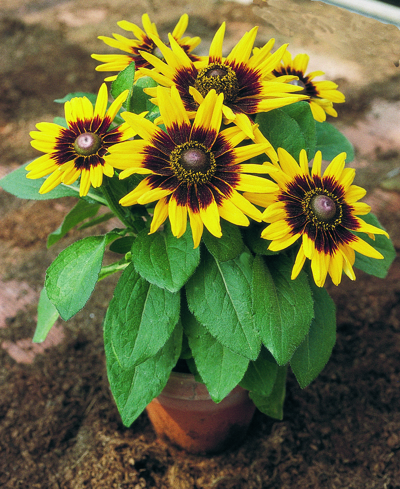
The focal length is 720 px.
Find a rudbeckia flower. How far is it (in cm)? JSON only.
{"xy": [191, 166], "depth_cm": 52.1}
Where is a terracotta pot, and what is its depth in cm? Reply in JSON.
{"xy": [200, 416], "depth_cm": 71.5}
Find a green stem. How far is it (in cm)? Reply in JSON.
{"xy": [117, 207], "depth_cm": 61.1}
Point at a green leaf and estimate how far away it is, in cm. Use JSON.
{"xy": [225, 302], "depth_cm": 58.9}
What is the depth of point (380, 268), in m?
0.66
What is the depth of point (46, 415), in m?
0.82
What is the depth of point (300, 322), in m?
0.58
